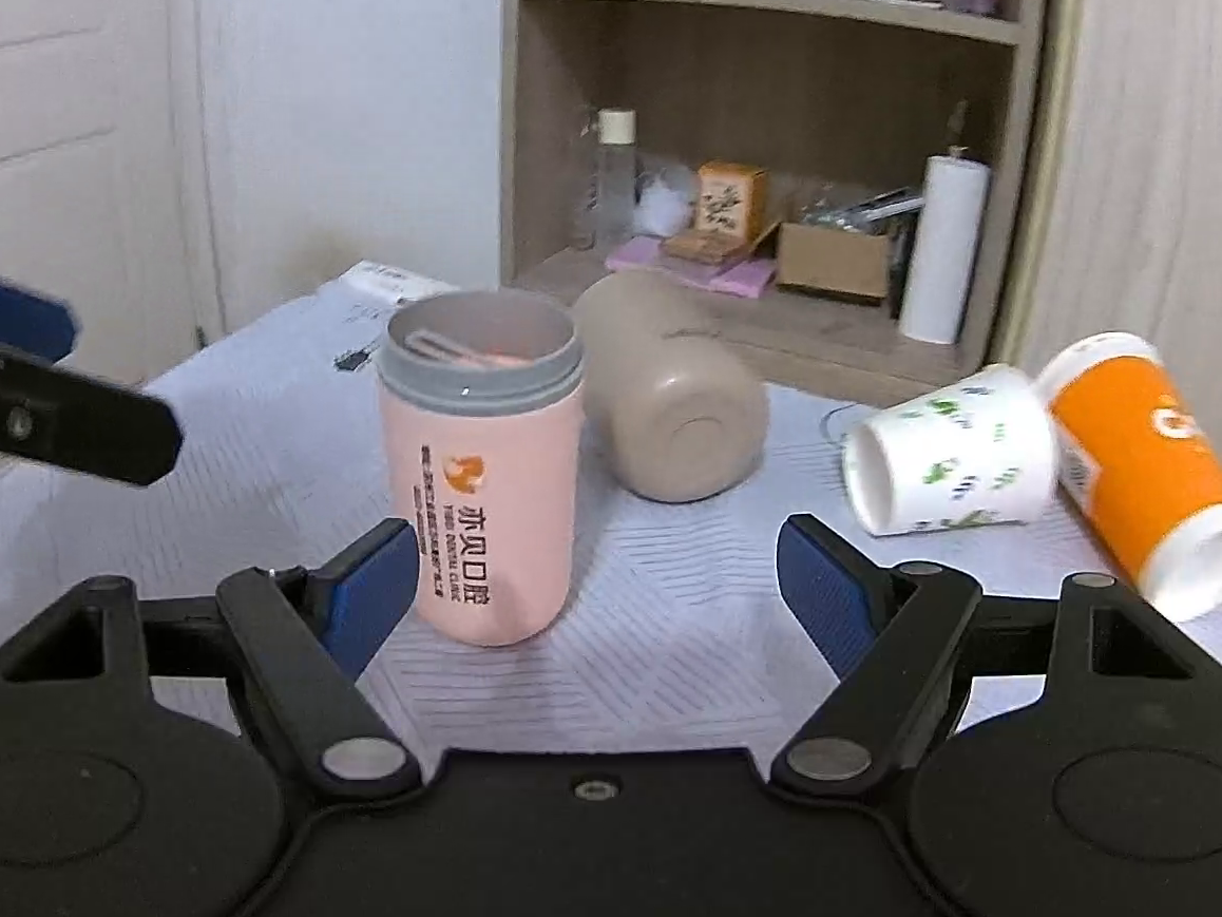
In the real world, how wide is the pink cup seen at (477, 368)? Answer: Best guess: 57mm.
